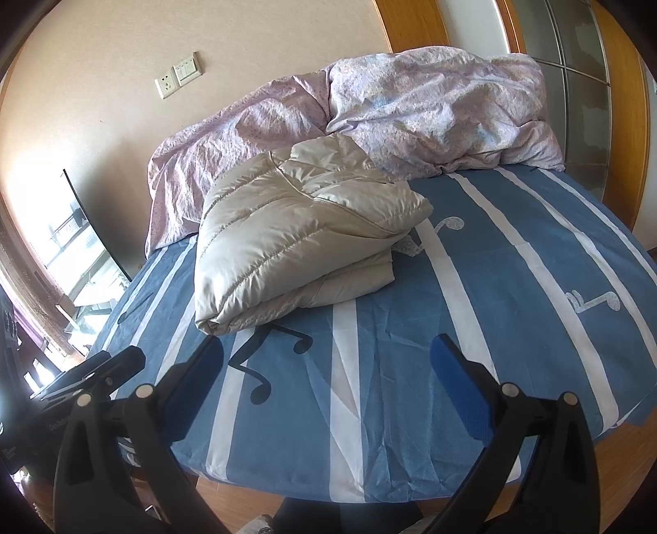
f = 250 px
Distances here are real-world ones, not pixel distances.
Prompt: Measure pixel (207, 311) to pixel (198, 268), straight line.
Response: 6.7 cm

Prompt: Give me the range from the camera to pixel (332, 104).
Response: 50.2 cm

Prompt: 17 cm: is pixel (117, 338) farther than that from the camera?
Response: Yes

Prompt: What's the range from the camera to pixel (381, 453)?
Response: 15.9 cm

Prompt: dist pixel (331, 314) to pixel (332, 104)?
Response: 48.4 cm

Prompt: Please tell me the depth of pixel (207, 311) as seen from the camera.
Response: 27.4 cm

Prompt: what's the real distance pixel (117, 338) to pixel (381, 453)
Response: 52.1 cm

